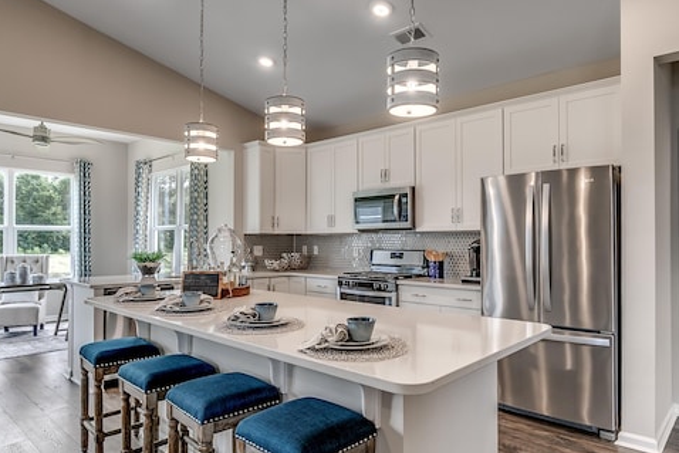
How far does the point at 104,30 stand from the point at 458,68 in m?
3.36

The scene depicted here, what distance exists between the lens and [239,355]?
7.82ft

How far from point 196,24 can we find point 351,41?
1404mm

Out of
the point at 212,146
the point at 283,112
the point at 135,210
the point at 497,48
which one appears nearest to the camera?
the point at 283,112

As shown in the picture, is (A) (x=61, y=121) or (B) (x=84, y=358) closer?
(B) (x=84, y=358)

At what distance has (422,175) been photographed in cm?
453

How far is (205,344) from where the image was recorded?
260cm

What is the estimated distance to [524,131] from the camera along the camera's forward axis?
376 cm

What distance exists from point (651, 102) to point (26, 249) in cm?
826

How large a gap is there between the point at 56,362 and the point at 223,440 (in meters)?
3.57

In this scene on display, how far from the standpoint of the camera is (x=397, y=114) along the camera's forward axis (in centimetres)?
199

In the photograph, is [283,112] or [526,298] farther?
[526,298]

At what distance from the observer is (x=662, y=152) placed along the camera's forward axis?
3013 millimetres

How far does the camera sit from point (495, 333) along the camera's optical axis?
1912mm

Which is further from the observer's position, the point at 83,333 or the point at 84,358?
the point at 83,333

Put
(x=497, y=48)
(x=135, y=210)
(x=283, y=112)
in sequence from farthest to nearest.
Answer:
1. (x=135, y=210)
2. (x=497, y=48)
3. (x=283, y=112)

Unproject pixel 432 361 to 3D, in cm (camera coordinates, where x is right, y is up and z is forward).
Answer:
(30, -43, 150)

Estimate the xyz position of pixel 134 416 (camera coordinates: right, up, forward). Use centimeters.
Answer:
(-136, -127, 314)

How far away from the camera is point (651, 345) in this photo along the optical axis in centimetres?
284

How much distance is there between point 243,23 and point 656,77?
315 centimetres

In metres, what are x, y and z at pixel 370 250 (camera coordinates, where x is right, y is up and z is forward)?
(0.36, -0.28, 5.41)

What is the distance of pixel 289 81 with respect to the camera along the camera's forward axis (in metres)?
4.92

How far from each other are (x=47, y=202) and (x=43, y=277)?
194cm
